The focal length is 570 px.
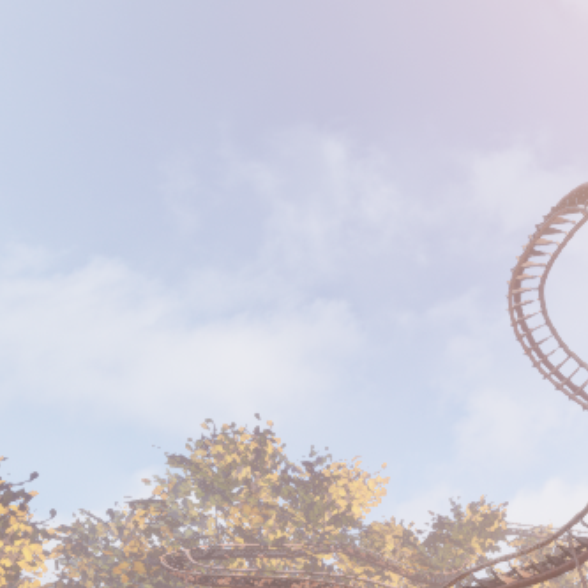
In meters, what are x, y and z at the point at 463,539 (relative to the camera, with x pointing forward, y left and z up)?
(56.82, -18.25, -26.21)

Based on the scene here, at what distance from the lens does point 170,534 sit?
248ft

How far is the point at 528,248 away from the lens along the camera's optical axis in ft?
88.7

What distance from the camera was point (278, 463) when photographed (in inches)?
3120

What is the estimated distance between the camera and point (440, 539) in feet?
188

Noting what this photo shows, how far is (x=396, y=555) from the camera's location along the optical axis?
67943 millimetres

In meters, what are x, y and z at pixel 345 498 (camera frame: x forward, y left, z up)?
(72.31, -7.14, -26.80)

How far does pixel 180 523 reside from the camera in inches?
3036

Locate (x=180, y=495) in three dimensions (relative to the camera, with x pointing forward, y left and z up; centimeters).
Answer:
(7514, 1374, -2611)

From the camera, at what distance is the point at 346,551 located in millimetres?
61116

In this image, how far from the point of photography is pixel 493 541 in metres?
57.7

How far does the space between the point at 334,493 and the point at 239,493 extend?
14277 millimetres

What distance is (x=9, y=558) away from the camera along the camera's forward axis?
73.0 m
